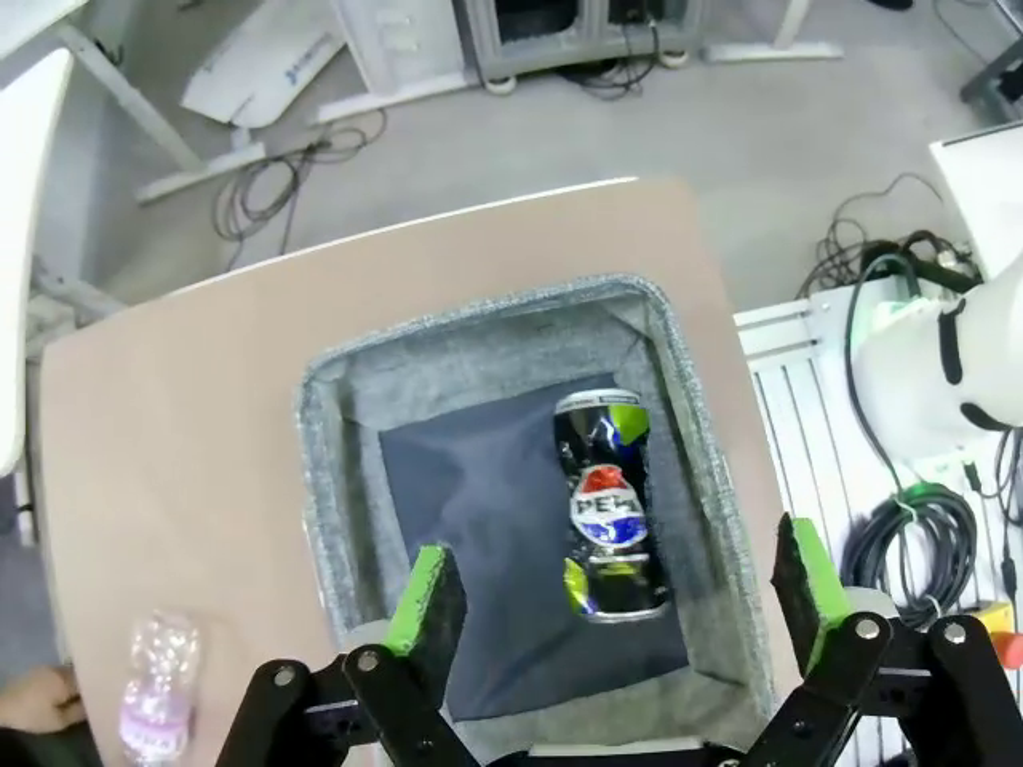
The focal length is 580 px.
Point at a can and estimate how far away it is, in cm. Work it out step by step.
Location: (616, 584)
Opposite edges: (593, 391), (621, 621)
Size in the image = √((621 − 593)² + (621 − 391)²) = 232 px
True size ≈ 13.2 cm
Depth = focal length × true size / size in the image = 580 × 13.2 / 232 = 33.0 cm
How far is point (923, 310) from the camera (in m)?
0.402
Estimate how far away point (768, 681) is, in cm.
26.4
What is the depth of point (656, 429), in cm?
35.5
